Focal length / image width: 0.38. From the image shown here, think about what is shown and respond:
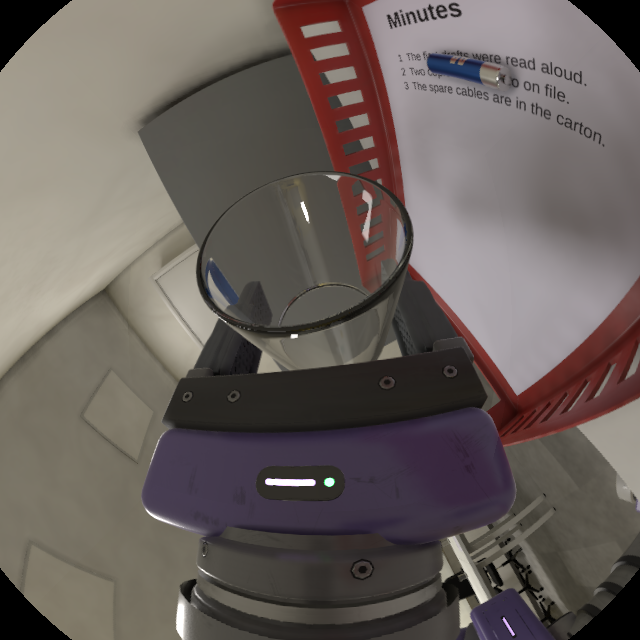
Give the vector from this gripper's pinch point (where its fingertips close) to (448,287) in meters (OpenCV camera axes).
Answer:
(0.135, -0.015, 0.083)

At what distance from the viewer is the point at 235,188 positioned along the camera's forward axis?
333 mm

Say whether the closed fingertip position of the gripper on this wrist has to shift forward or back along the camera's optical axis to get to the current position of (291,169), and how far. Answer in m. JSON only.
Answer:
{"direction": "forward", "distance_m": 0.185}

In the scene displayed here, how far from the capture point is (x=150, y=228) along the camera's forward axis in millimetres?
1118

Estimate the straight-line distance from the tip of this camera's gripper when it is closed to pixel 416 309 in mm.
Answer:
69

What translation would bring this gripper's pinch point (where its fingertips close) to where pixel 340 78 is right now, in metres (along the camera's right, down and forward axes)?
(0.020, -0.245, 0.021)

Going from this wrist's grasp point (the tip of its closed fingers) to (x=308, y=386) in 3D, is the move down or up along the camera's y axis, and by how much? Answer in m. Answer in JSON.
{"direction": "down", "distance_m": 0.038}

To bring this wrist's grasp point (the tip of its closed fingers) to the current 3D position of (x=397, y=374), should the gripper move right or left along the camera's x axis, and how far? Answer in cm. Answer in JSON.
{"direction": "right", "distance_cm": 1.8}

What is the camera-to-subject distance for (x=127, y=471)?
3.853 ft

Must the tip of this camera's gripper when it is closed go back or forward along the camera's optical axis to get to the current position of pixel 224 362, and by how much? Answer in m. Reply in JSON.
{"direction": "back", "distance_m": 0.058}

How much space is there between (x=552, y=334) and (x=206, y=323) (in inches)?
88.95

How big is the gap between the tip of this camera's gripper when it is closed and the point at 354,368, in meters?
0.092

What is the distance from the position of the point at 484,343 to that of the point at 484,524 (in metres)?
0.225

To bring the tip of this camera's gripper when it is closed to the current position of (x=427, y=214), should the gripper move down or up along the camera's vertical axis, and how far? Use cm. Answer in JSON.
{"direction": "up", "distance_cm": 8.1}

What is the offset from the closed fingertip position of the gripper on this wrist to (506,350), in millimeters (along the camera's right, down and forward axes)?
(166, 47, 22)

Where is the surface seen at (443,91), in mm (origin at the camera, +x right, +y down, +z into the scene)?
(78, -144, 91)

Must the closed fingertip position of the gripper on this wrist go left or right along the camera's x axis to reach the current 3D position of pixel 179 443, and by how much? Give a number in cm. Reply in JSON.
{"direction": "left", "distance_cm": 4.1}

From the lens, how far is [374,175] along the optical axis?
212 mm

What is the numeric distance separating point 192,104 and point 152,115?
8.4 centimetres

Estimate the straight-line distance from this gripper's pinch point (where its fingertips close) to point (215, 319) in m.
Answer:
2.108
